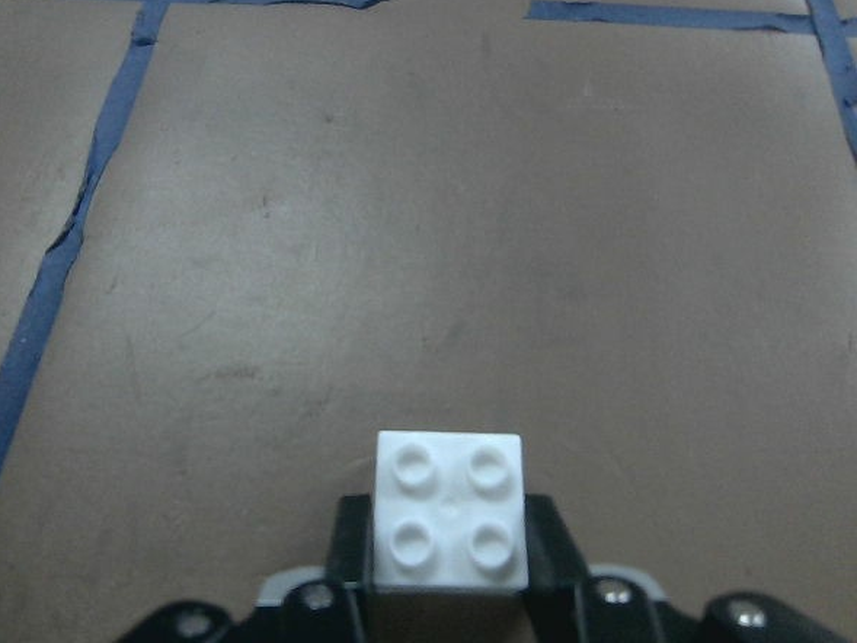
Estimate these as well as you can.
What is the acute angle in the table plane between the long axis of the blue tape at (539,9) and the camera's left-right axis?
4°
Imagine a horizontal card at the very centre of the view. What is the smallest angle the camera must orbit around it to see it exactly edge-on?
64°
